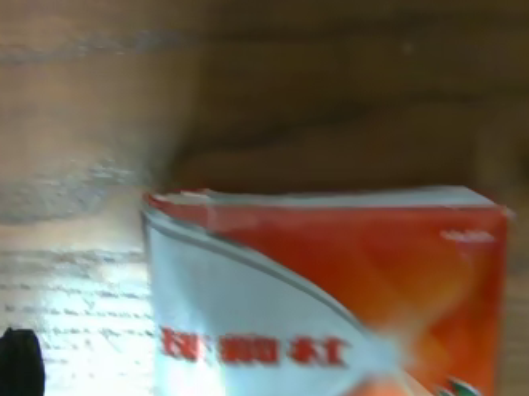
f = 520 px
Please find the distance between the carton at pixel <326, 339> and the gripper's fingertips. Around 0.4 in.
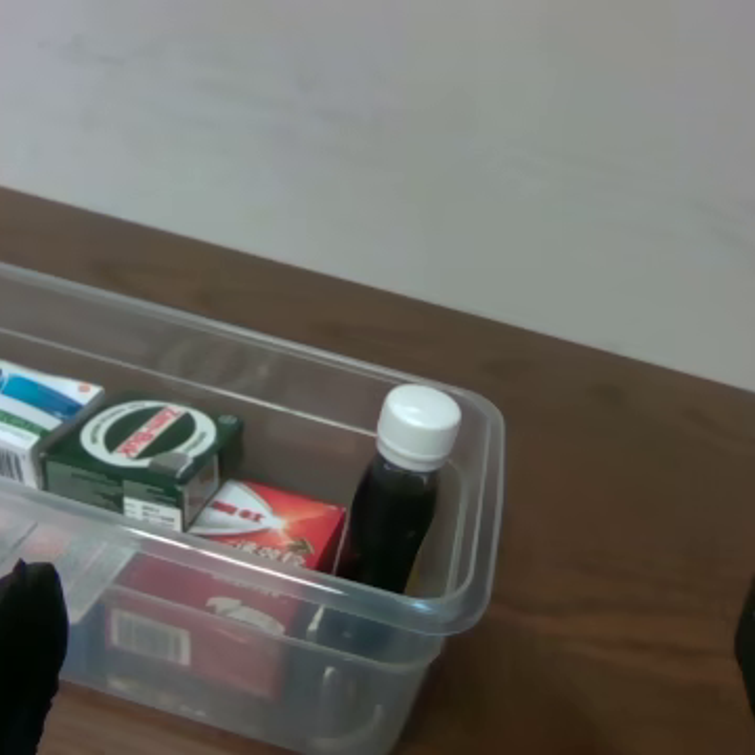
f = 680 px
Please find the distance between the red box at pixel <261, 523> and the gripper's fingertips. Around 8.1 in.
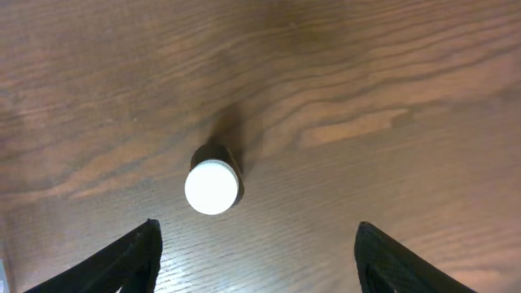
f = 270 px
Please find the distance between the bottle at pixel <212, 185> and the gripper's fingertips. Around 2.5 in.
